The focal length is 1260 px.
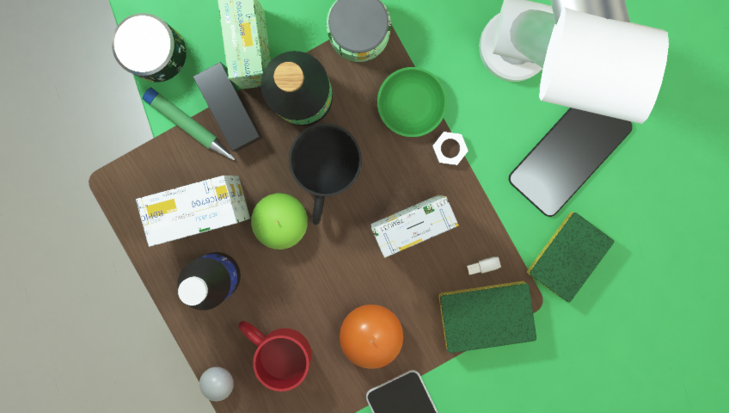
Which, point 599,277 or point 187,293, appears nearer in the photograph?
point 187,293

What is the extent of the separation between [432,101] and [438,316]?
0.895ft

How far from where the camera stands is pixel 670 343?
5.275 ft

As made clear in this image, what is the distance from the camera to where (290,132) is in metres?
1.603

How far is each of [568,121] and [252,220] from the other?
41.7 cm

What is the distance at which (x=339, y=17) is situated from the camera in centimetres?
150.2

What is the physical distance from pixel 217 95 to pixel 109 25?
841 millimetres

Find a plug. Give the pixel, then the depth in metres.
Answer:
(484, 265), 1.592 metres

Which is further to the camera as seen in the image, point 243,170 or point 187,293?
point 243,170

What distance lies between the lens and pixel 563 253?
5.164ft

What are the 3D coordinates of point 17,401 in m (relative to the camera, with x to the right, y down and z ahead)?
(-0.640, 0.359, 2.329)

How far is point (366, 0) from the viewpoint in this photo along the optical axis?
4.925ft

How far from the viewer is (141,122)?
231.8cm

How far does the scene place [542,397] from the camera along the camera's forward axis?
1609 mm

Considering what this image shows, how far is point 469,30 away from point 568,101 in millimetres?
734

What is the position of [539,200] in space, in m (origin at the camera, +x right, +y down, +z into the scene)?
(0.221, -0.007, 1.596)

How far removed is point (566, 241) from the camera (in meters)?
1.574

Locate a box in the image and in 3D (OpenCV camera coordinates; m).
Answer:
(413, 224), at (0.056, 0.021, 1.442)
